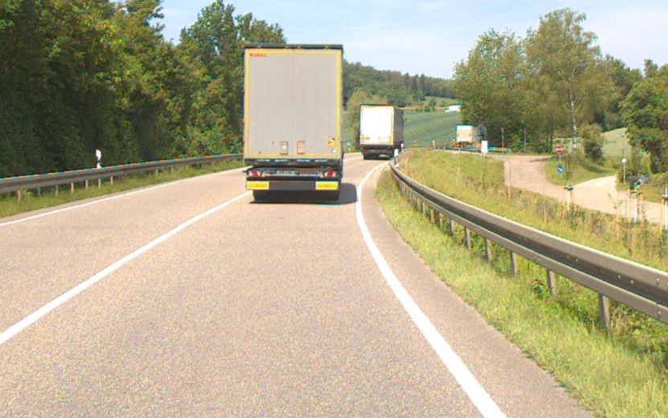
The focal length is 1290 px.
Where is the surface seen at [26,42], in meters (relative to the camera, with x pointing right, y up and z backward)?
(-10.18, 5.24, -42.41)

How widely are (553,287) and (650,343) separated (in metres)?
2.96

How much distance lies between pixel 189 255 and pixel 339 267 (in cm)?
260

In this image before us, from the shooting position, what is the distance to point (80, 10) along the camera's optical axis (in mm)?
46798

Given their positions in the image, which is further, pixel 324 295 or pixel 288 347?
pixel 324 295

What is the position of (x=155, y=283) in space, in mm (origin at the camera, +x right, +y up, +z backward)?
(-2003, -791, -14501)

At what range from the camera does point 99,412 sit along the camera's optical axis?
24.7 ft

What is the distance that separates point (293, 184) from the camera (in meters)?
32.8

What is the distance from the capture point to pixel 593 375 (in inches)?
332

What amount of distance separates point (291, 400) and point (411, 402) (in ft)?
2.40

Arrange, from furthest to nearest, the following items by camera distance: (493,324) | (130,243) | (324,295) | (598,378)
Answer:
(130,243)
(324,295)
(493,324)
(598,378)

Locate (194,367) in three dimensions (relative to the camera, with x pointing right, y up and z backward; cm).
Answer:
(-97, -105, -904)

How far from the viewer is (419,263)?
1713 centimetres

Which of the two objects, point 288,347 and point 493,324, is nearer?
point 288,347

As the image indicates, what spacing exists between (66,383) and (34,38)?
34.2 meters

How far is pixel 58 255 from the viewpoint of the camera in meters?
17.7

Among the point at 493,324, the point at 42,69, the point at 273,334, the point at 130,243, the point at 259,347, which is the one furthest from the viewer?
the point at 42,69

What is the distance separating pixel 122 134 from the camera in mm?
59403

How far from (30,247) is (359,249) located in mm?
4863

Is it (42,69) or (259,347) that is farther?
(42,69)

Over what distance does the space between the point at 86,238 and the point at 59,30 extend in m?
23.5

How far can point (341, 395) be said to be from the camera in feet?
26.4

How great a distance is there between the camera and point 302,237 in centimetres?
2143
